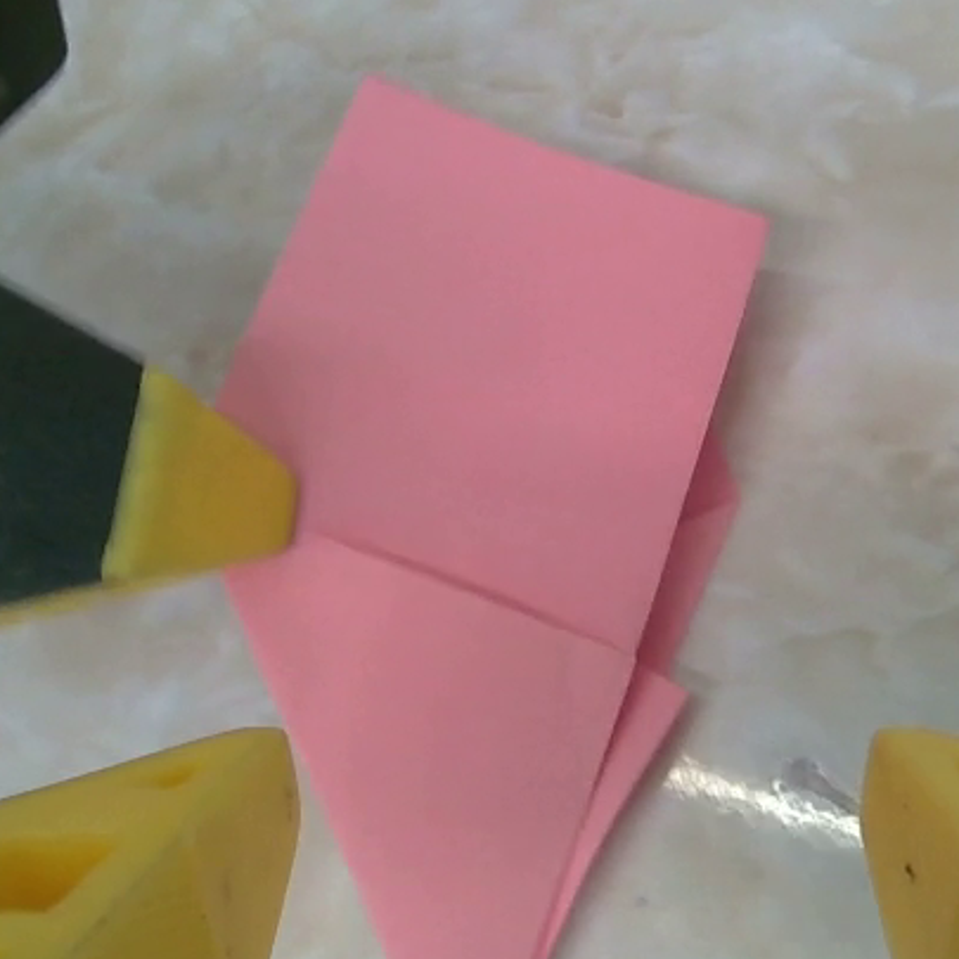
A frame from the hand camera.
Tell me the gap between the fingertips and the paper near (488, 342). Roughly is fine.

5 inches

